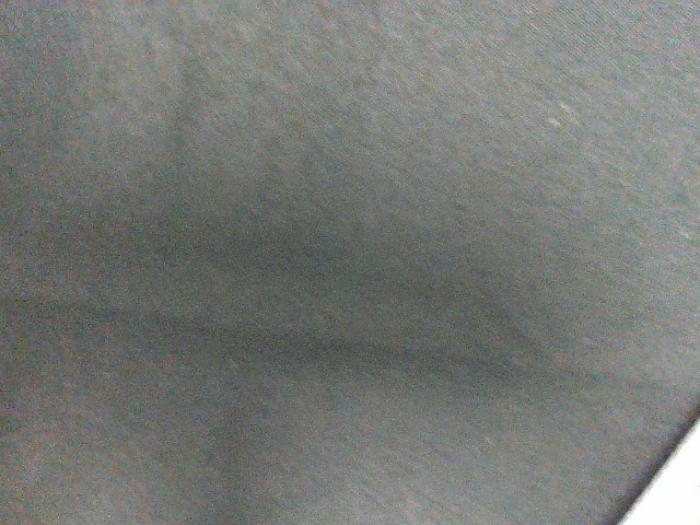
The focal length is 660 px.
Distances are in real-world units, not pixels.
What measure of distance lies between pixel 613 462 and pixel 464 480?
32mm

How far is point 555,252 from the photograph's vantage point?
146mm

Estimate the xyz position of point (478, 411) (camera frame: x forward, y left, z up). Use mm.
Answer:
(147, -28, -33)

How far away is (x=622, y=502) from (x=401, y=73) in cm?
10.5

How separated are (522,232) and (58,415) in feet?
0.36

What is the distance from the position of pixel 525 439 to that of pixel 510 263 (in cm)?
3.9

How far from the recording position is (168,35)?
14.6 cm

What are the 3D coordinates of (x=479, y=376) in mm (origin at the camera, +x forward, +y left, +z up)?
(147, -28, -25)

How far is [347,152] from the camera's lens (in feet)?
0.48

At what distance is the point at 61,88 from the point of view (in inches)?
5.79

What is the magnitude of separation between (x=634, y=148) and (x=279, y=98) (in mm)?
78

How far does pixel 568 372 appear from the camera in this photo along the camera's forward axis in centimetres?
14.6

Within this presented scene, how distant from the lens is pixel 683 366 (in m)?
0.14

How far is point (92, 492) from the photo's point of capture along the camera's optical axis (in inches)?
5.83

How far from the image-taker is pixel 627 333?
5.74 inches

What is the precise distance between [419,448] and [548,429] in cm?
2.8

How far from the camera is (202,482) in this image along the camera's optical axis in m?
0.15

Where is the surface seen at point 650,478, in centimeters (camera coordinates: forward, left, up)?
(14.6, -6.5, -4.7)
